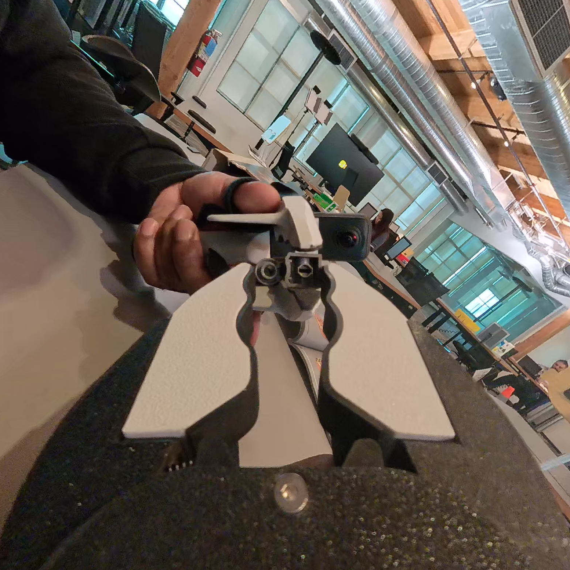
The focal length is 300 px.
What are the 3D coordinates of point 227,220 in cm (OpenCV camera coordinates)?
(-3.1, -3.5, 16.2)

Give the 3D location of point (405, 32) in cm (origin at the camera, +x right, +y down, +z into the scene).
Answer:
(157.0, -327.5, 386.6)

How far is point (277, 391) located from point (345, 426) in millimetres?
212

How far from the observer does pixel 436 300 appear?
4.375 metres

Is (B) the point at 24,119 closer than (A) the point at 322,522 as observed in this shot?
No

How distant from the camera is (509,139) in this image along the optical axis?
4344mm

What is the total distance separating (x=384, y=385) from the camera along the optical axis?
0.072 m

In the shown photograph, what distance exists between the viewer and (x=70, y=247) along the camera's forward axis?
9.32 inches

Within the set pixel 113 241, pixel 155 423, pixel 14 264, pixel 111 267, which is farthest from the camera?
pixel 113 241

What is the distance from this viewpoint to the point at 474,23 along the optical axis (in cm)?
236.4

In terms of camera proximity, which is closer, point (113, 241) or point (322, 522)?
point (322, 522)

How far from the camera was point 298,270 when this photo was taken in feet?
0.462

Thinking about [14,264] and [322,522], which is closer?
[322,522]

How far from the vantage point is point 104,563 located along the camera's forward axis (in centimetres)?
4.2

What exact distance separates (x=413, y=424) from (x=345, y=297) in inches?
1.90

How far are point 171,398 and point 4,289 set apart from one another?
0.580ft

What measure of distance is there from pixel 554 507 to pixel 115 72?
2.155 ft

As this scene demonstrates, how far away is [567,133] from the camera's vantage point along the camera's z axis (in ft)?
8.846

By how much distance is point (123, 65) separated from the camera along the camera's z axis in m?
0.470

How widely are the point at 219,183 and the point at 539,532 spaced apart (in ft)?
0.767

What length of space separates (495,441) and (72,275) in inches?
10.02

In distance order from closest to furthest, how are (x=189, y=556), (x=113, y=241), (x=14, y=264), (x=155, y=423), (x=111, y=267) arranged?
(x=189, y=556)
(x=155, y=423)
(x=14, y=264)
(x=111, y=267)
(x=113, y=241)

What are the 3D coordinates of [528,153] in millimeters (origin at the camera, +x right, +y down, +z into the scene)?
(3587, -1922, 4316)
